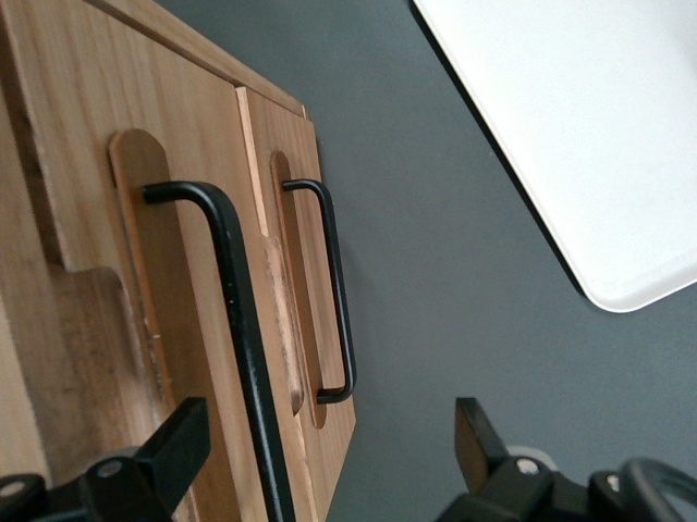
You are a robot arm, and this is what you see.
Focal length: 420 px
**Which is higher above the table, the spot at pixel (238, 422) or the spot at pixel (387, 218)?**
spot at pixel (238, 422)

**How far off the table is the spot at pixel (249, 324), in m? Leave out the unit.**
0.276

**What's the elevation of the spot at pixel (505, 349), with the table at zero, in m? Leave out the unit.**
0.000

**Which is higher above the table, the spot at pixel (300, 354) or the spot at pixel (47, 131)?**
spot at pixel (47, 131)

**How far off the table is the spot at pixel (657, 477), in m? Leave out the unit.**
0.325

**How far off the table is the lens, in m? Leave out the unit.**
0.417

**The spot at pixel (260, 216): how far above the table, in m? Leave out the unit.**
0.172

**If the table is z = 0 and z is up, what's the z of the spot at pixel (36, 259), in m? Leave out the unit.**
0.323

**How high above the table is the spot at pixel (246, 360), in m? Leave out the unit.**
0.280

